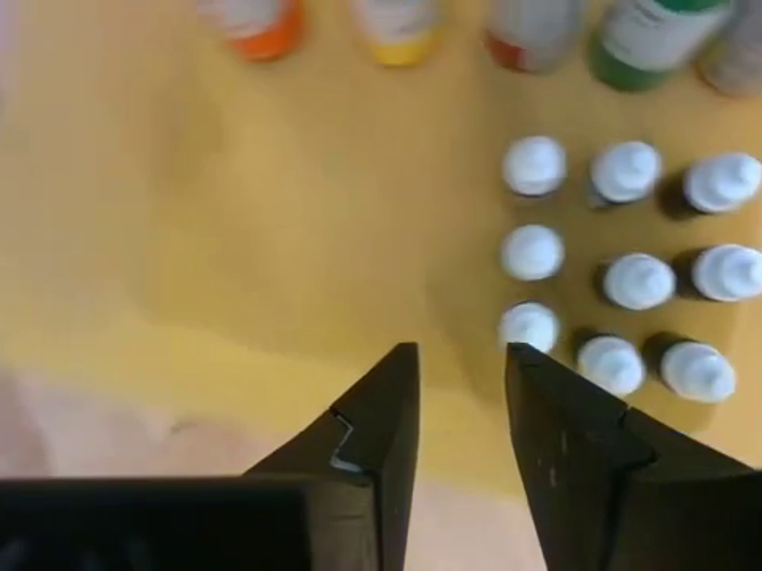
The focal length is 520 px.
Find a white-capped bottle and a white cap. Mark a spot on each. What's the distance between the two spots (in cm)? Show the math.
White-capped bottle: pixel (627, 165), depth ≈ 15.1 cm
White cap: pixel (699, 375), depth ≈ 15.1 cm
Difference in the image plane ≈ 6.5 cm
Depth difference = 15.1 − 15.1 = 0.0 cm
Straight-line distance = √(difference in the image plane² + depth difference²) = √(6.5² + 0.0²) = 6.5 cm
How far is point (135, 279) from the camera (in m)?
0.215
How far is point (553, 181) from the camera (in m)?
0.160
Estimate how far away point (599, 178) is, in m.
0.163
